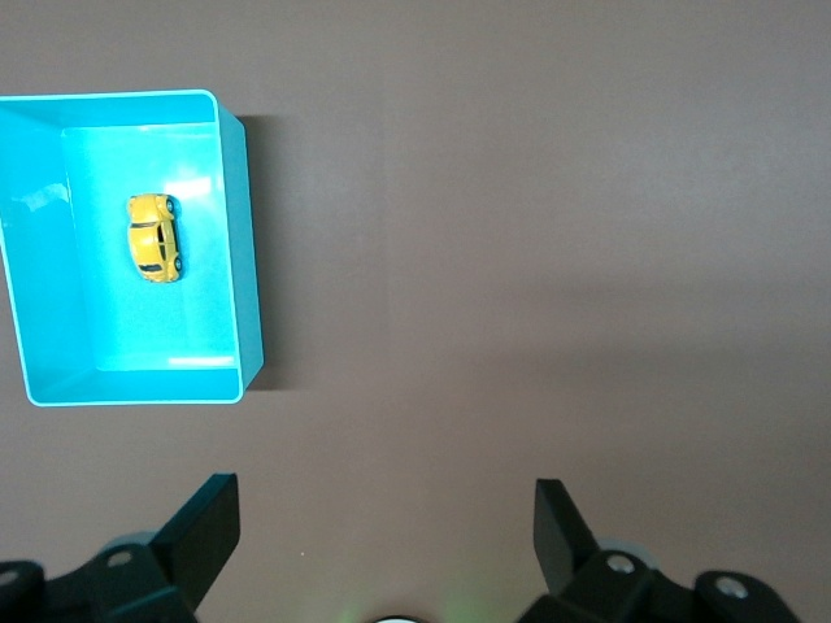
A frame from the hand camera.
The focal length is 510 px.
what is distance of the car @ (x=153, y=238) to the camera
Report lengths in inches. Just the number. 22.4
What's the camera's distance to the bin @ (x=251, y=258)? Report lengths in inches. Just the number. 23.4
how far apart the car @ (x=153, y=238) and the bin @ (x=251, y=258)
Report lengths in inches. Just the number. 4.3
